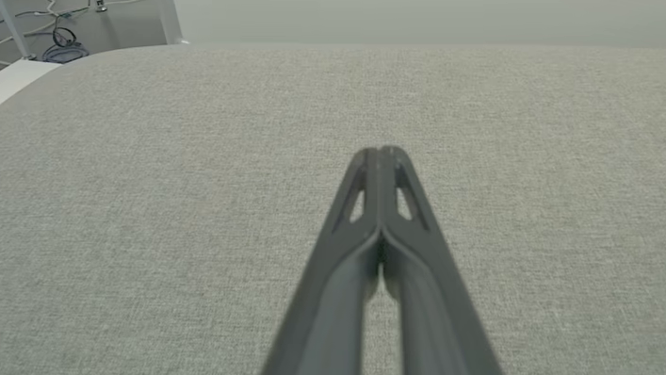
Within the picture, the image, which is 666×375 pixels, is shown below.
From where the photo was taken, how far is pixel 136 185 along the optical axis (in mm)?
302

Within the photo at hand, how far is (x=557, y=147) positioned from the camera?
30.1 centimetres

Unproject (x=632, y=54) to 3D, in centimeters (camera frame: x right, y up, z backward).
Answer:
(29.8, 13.1, -42.3)

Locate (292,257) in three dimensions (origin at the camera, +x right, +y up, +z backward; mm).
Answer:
(-21, -37, -252)

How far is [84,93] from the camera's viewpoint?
407mm

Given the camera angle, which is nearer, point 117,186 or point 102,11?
point 117,186

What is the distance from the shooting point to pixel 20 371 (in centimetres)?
22.1

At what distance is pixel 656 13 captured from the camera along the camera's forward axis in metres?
0.606

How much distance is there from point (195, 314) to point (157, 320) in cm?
1.8

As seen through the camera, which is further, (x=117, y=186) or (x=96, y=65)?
(x=96, y=65)

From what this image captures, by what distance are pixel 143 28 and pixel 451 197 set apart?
4.585 ft

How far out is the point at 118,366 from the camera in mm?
220

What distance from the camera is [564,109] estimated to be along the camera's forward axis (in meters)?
0.334

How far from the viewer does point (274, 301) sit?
9.28 inches

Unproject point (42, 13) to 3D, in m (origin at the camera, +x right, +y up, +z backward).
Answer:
(-0.971, 0.581, -1.512)

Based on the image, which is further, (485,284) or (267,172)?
(267,172)

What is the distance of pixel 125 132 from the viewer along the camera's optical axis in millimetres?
350

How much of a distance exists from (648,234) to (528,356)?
4.21 inches

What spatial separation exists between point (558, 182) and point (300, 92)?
20.5cm

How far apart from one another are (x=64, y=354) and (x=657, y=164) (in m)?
0.351

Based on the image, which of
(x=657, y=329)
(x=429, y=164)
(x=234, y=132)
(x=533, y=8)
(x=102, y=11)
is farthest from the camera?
(x=102, y=11)

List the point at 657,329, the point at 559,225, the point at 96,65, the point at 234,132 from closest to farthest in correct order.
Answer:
the point at 657,329, the point at 559,225, the point at 234,132, the point at 96,65

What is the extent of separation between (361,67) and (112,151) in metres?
0.212
